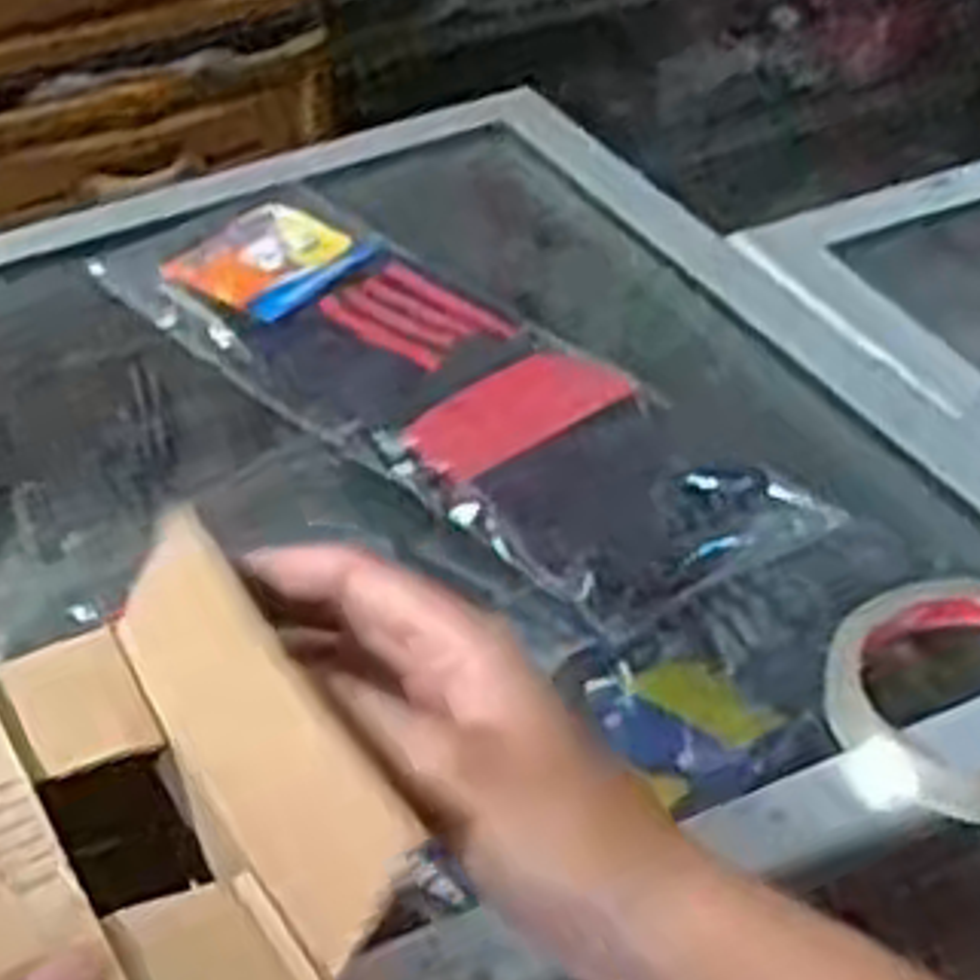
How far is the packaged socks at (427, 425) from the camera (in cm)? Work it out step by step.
Opposite edges: (96, 268), (842, 519)
Actual size ≈ 28.8 cm
Apparent size = √((842 - 96)² + (519 - 268)²) = 787 px
Focal length ≈ 1740 px
Depth = focal length × actual size / apparent size = 1740 × 28.8 / 787 = 63.7 cm
